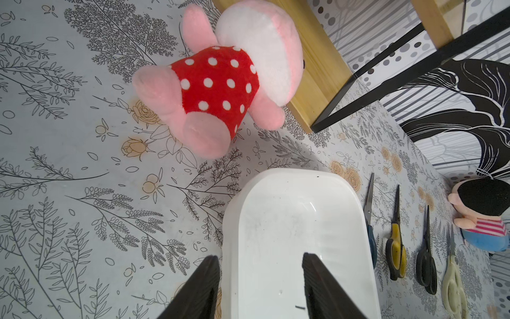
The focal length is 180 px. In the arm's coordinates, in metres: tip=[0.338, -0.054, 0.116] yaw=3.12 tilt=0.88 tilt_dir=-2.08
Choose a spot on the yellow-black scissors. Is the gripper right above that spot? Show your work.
Yellow-black scissors: at (395, 249)
Where the gripper would land: (208, 240)
Offset right in the image ≈ 0.325 m
Offset up in the image ≈ -0.032 m
Image right, in the arm's axes = (cos(yaw), sin(yaw)) = (cos(3.12), sin(3.12)) = (-1.000, 0.022)
Image up, in the arm's axes = (-sin(yaw), cos(yaw)) = (-0.022, -1.000)
Move = offset right * image right + offset up * image up = 0.325 * (-1.000, 0.022) + (-0.032) * (-0.022, -1.000) = (-0.324, 0.039) m
Goal = tip + move = (0.338, -0.054) + (-0.324, 0.039) = (0.014, -0.015) m
Length of the move = sqrt((-0.324)^2 + 0.039^2) = 0.326 m
Lined up (within 0.02 m)? 0.326 >= 0.02, so no
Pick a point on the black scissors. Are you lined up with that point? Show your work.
Black scissors: at (425, 264)
Where the gripper would land: (208, 240)
Offset right in the image ≈ 0.426 m
Offset up in the image ≈ -0.065 m
Image right, in the arm's axes = (cos(yaw), sin(yaw)) = (cos(3.12), sin(3.12)) = (-1.000, 0.022)
Image up, in the arm's axes = (-sin(yaw), cos(yaw)) = (-0.022, -1.000)
Move = offset right * image right + offset up * image up = 0.426 * (-1.000, 0.022) + (-0.065) * (-0.022, -1.000) = (-0.425, 0.074) m
Goal = tip + move = (0.338, -0.054) + (-0.425, 0.074) = (-0.087, 0.020) m
Length of the move = sqrt((-0.425)^2 + 0.074^2) = 0.431 m
Lined up (within 0.02 m)? 0.431 >= 0.02, so no
